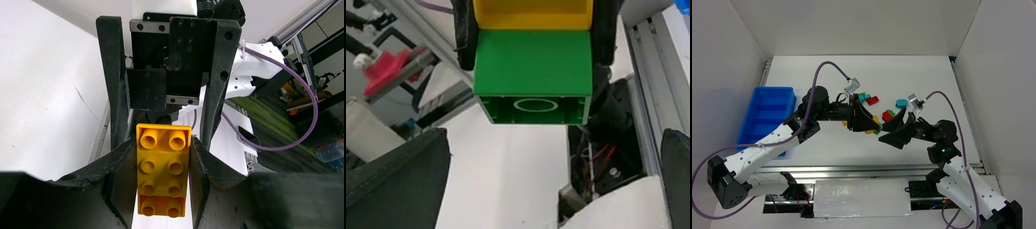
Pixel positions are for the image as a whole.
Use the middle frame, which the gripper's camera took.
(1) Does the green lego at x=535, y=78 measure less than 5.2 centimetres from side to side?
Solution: Yes
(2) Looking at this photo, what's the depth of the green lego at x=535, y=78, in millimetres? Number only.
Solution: 119
